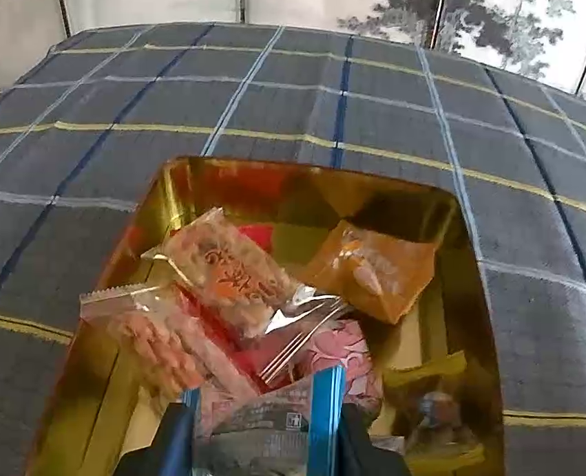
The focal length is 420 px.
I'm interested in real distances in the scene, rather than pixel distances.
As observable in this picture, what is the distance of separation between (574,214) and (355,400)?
0.299 meters

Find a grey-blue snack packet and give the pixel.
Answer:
[258,446]

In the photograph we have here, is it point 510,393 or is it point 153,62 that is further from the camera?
point 153,62

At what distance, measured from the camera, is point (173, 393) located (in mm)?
152

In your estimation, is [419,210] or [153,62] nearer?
[419,210]

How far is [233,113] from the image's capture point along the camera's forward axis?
0.385 metres

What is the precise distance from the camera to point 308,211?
0.267 m

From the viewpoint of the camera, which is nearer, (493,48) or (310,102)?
(310,102)

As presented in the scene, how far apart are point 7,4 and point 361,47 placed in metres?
1.108

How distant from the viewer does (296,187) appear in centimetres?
25.4

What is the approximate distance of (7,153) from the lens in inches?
13.39

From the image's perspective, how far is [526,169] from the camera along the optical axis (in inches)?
14.47

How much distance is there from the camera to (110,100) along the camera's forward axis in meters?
0.407

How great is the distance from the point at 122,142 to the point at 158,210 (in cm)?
15.0

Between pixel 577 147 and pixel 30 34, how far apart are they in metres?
1.366

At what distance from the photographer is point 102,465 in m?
0.158

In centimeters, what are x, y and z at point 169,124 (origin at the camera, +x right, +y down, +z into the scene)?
(-11.0, -10.6, 36.7)

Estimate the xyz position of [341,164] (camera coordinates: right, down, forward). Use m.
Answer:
(0.038, -0.059, 0.334)

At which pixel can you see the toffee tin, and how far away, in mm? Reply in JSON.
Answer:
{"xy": [100, 364], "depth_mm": 176}
